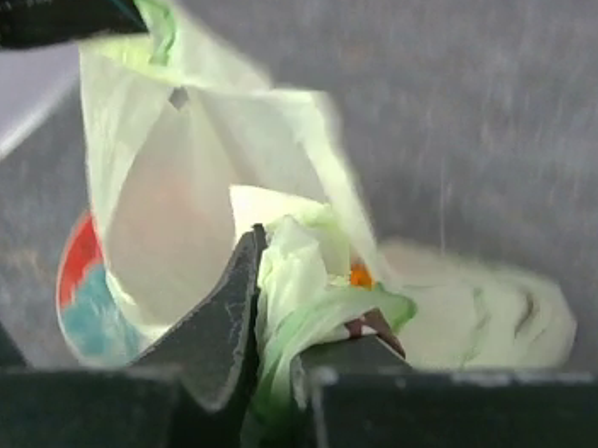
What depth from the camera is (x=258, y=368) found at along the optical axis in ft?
0.276

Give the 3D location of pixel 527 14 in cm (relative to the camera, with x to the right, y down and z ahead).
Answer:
(22.9, -21.0, 65.5)

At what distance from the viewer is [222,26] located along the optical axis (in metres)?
0.761

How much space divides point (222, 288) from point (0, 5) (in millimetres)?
244

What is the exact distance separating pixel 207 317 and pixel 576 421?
6.9cm

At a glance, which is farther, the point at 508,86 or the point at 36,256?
the point at 36,256

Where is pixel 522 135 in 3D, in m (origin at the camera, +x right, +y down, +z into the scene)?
(0.201, -0.080, 0.599)

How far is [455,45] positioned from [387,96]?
3.47 inches

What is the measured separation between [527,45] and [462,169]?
0.151 m

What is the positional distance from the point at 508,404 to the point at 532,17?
690 mm

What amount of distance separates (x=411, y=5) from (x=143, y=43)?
446 mm

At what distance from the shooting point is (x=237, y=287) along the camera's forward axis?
0.366 feet

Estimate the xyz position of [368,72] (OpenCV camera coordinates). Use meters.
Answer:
(0.072, -0.156, 0.675)

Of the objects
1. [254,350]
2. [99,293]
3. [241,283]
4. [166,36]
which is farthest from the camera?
[99,293]

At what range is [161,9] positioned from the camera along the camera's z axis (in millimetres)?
323

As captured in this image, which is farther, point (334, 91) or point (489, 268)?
point (334, 91)

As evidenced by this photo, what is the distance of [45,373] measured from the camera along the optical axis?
0.114 feet

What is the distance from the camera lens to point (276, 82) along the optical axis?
0.702m

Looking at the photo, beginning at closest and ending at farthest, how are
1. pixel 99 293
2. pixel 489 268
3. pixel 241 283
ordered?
pixel 241 283 → pixel 489 268 → pixel 99 293

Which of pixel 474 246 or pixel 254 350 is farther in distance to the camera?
pixel 474 246

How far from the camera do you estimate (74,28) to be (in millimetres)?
313

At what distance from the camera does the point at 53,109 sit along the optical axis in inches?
30.48

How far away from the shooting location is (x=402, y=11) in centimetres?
69.9
